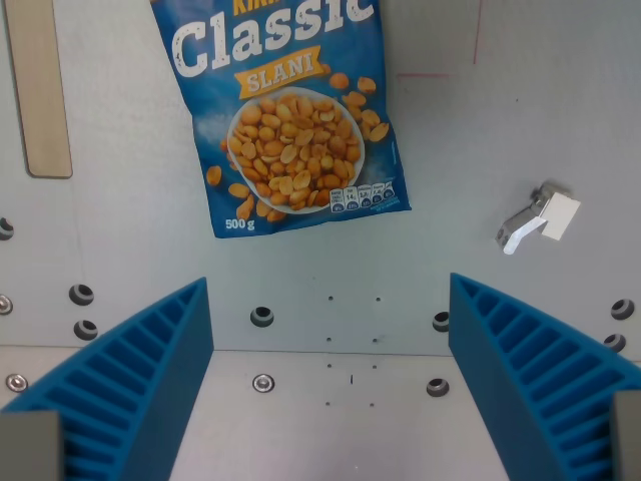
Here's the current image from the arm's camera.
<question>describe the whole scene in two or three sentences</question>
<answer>the camera looks down at a pale grey metal-looking surface dotted with holes, with two blue ribbed gripper fingers coming in from the lower left and right. a blue bag with peanuts pictured on it sits near the top, partly cut off by the edge. a flat tan wooden piece is at the upper left, and a small silver and white object lies on the right.</answer>
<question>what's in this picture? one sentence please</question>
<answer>a blue bag of peanuts lies on a pale grey surface with holes in it, along with a flat wooden piece and a small shiny metal object, seen between two blue ribbed gripper fingers.</answer>
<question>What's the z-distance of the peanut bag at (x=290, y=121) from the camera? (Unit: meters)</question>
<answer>The depth is 0.363 meters.</answer>
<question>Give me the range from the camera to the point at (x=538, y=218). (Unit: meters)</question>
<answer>0.406 meters, roughly.</answer>
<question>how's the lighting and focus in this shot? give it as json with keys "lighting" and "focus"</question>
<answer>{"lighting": "bright and fairly even, with soft reflections on the surface", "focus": "mostly clear, with the large text on the bag readable"}</answer>
